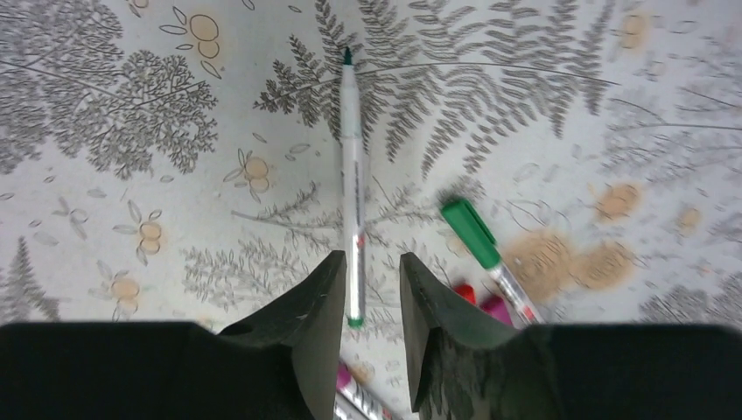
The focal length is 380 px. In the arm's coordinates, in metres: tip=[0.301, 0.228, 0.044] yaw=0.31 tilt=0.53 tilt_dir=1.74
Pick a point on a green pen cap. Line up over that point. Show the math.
Green pen cap: at (462, 218)
Going straight down, the gripper lands at: (367, 223)
Offset right in the image ≈ 0.045 m
Offset up in the image ≈ 0.005 m
Image right, in the arm's axes = (cos(yaw), sin(yaw)) = (cos(0.31), sin(0.31)) = (0.952, 0.305)
Image up, in the arm's axes = (-sin(yaw), cos(yaw)) = (-0.305, 0.952)
Move = offset right × image right + offset up × image up = 0.045 × (0.952, 0.305) + 0.005 × (-0.305, 0.952) = (0.041, 0.018) m
Target = tip + move = (0.301, 0.228) + (0.041, 0.018) = (0.342, 0.246) m
Distance to move = √(0.041² + 0.018²) = 0.045 m
Lined up to begin with (within 0.02 m)? 0.045 ≥ 0.02, so no
